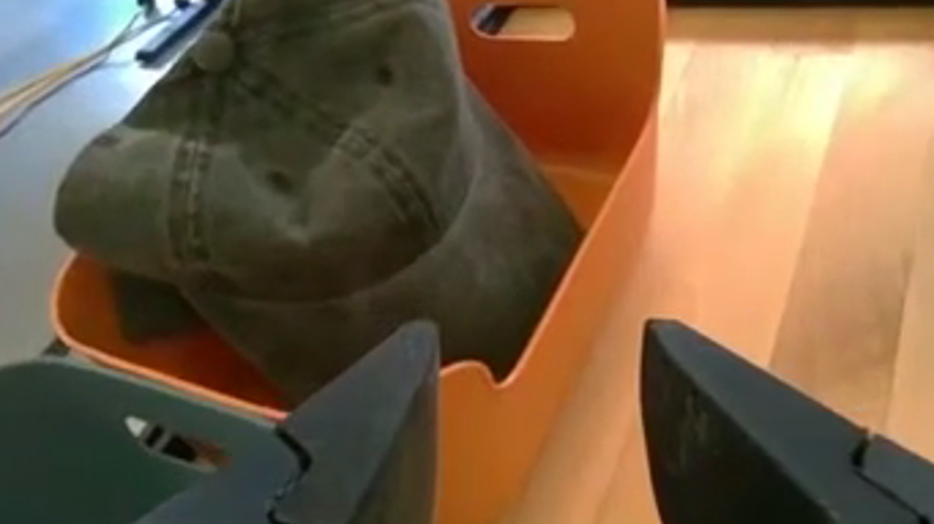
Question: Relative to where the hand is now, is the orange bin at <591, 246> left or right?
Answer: right

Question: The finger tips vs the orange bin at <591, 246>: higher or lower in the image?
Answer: lower

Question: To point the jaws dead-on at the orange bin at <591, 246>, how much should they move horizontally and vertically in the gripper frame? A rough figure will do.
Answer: right 5 cm / down 8 cm

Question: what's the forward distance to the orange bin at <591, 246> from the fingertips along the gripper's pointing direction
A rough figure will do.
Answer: about 24 cm

